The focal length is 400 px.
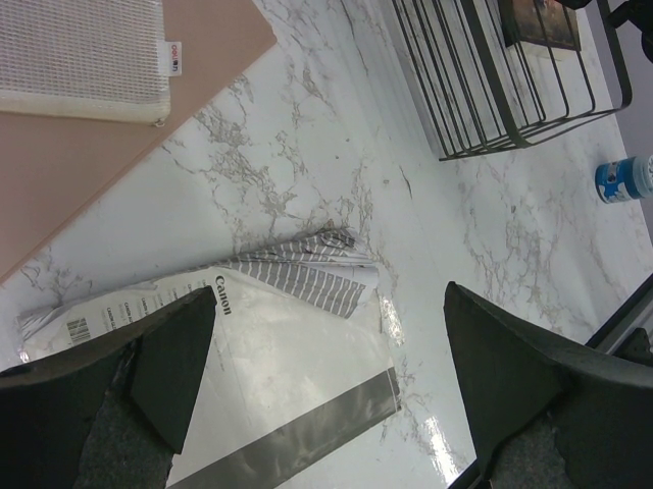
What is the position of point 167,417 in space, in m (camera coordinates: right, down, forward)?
(-0.045, 0.046, 0.107)

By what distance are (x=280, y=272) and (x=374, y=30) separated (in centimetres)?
28.3

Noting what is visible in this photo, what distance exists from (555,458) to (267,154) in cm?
30.8

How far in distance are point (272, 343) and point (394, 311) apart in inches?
5.35

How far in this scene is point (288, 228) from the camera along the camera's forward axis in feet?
1.133

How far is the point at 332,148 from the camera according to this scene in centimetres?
37.6

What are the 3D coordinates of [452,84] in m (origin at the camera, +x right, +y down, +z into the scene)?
(0.143, -0.193, 0.473)

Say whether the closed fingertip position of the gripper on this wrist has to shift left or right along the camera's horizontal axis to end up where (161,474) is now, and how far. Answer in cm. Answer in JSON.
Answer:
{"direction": "left", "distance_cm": 4.3}

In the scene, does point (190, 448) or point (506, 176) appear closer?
point (190, 448)

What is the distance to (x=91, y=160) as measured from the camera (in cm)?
26.9

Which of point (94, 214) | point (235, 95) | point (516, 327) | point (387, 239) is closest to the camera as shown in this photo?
point (516, 327)

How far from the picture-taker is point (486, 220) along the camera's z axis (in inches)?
18.92

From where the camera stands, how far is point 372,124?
404 millimetres

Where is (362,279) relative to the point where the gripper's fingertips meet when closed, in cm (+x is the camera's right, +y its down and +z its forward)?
(2.7, 1.0, 18.8)

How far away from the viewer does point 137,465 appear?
0.091 metres

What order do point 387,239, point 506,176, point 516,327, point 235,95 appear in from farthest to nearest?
point 506,176 → point 387,239 → point 235,95 → point 516,327

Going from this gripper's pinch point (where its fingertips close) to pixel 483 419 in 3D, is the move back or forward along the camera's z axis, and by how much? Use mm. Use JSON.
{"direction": "back", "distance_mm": 37}

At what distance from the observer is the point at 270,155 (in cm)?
34.3

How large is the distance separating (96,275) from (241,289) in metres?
0.098

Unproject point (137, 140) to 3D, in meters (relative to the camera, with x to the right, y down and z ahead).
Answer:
(-0.140, -0.076, 0.286)

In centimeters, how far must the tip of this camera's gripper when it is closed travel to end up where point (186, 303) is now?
5.0

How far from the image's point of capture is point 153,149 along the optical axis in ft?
0.958

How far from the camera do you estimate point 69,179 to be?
0.262 metres

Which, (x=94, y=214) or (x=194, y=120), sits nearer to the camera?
(x=94, y=214)

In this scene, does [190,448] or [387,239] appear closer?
[190,448]

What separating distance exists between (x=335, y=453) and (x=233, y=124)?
29.3 centimetres

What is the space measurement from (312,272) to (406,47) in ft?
0.940
